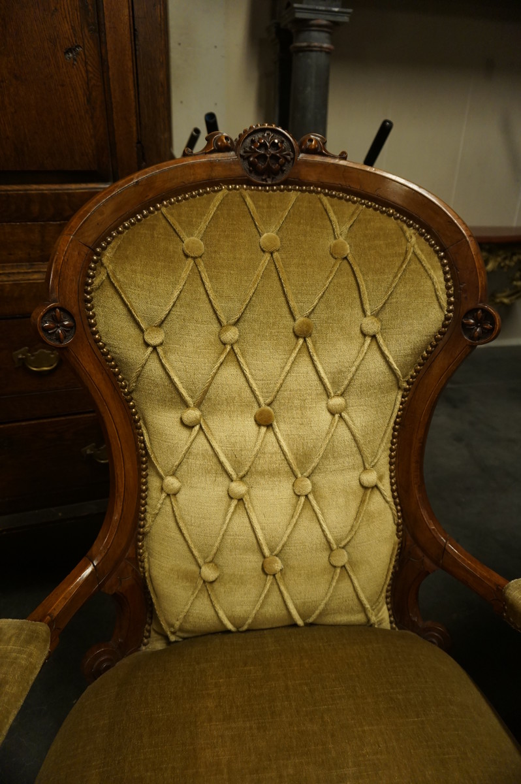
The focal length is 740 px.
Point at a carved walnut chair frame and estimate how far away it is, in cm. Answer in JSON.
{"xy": [123, 416], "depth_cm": 85.9}
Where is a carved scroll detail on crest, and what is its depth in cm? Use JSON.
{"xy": [318, 146], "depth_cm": 82.0}
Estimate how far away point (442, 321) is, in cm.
85.7
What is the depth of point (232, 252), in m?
0.83
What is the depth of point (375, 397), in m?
0.89
